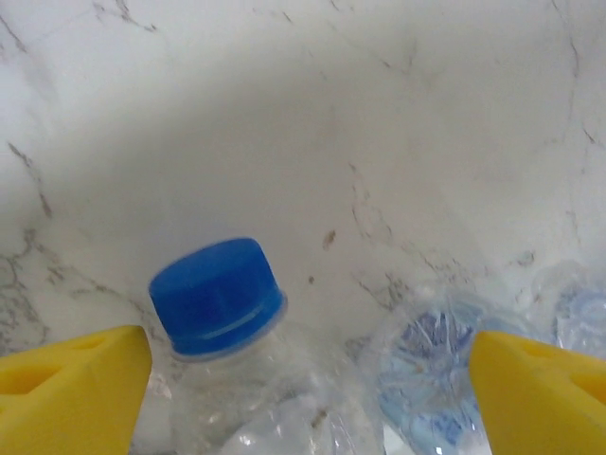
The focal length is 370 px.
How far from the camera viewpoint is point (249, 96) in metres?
0.112

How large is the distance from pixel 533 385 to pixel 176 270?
90mm

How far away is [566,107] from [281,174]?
0.150 meters

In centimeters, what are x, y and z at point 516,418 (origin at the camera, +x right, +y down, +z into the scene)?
(4.3, 3.9, 7.4)

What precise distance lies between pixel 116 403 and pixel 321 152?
0.092m

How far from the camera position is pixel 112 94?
97mm

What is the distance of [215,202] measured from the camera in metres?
0.114

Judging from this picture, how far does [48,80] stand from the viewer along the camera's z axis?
91mm

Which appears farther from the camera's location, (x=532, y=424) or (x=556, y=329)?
(x=556, y=329)

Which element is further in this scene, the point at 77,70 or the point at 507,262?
the point at 507,262

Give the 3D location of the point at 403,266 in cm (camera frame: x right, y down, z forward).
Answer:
(4.2, 1.7, 15.3)

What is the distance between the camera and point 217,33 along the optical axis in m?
0.105

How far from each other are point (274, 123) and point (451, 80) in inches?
2.99

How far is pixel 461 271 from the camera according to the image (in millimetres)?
168

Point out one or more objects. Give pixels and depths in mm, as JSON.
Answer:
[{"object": "blue-capped bottle", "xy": [220, 303], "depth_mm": 103}]

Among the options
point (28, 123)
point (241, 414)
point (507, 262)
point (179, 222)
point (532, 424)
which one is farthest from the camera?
point (507, 262)

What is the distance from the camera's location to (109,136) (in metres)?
0.099

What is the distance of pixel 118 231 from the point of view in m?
0.104
